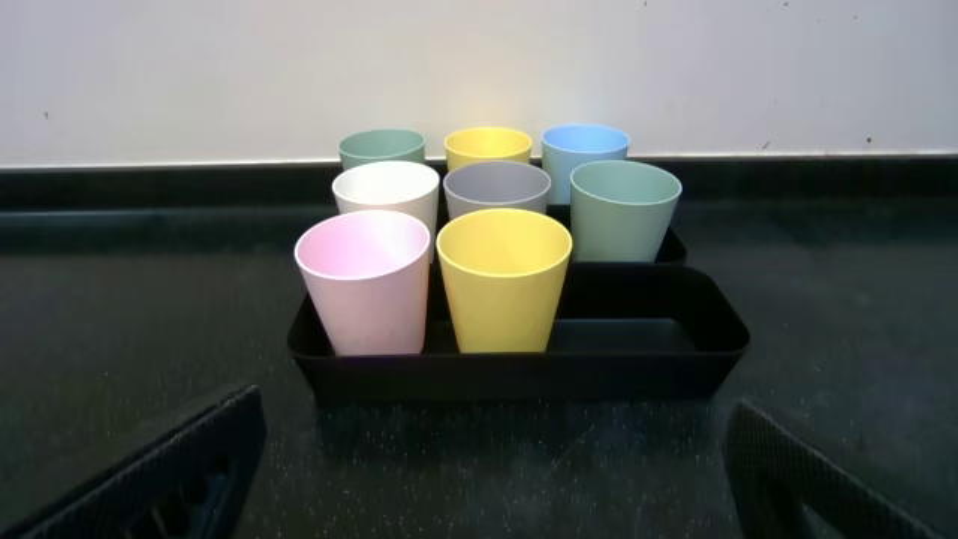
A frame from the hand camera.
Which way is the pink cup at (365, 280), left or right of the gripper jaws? left
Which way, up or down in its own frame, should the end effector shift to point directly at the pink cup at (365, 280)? down
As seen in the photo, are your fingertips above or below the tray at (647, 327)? below
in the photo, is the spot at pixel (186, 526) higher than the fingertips no
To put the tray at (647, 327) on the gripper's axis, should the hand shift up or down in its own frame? down
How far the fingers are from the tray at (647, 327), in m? about 0.278 meters
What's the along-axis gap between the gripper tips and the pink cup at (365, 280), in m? about 0.147 meters
